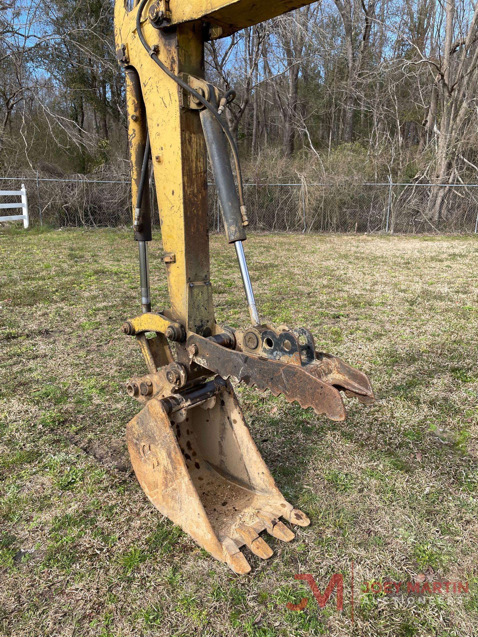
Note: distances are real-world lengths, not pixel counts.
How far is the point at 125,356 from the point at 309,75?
22541 mm

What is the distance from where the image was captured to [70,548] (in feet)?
7.03

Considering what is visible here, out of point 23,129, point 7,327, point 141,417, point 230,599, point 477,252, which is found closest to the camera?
point 230,599

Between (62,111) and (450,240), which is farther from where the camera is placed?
(62,111)

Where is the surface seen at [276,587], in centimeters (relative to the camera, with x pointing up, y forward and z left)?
(-116, 193, -16)

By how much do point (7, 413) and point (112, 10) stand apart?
1748cm

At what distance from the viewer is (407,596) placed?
6.29 feet

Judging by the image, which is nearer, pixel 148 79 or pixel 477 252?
pixel 148 79

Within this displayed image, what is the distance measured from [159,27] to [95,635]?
8.12 ft

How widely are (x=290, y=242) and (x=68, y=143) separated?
979cm

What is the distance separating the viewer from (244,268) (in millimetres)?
2020

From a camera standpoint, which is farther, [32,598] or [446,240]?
[446,240]

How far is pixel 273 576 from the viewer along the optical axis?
77.8 inches

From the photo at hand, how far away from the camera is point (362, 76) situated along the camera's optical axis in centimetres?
1808

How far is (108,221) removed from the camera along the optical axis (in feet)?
48.9

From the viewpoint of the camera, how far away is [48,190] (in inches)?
559

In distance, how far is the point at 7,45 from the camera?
14305 millimetres

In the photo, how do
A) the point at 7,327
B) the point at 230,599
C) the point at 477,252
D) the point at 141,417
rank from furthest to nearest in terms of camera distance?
the point at 477,252
the point at 7,327
the point at 141,417
the point at 230,599

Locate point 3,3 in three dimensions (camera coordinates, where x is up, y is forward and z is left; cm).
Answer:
(953, 1357, 715)

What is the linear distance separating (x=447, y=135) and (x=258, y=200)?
7003 mm

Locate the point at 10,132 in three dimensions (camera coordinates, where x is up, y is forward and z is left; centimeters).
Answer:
(671, 1611, 821)

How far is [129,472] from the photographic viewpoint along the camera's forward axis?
8.90 feet

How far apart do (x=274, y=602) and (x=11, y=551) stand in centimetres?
126
